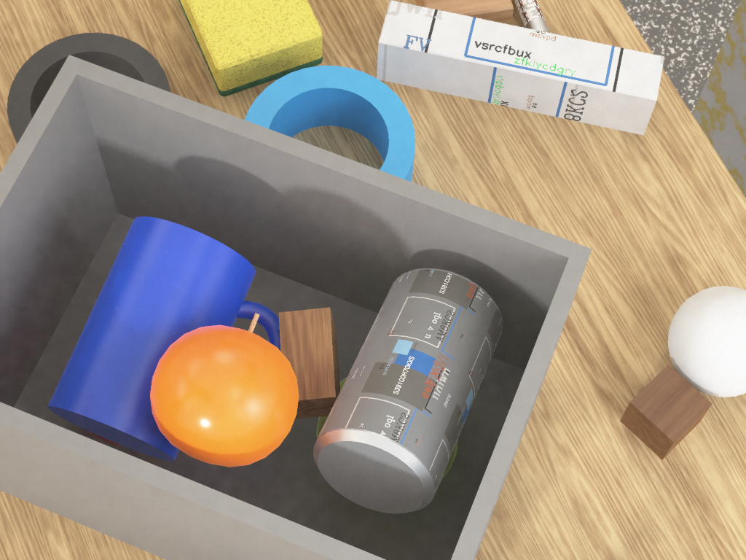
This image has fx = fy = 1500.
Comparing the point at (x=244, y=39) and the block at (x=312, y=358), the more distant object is the point at (x=244, y=39).
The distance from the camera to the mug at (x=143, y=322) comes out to 78.0 centimeters.
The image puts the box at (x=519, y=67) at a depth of 96.2 centimeters.
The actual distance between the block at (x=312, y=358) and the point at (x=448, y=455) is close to 9.0 centimeters.
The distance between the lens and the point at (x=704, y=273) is 95.6 centimeters.
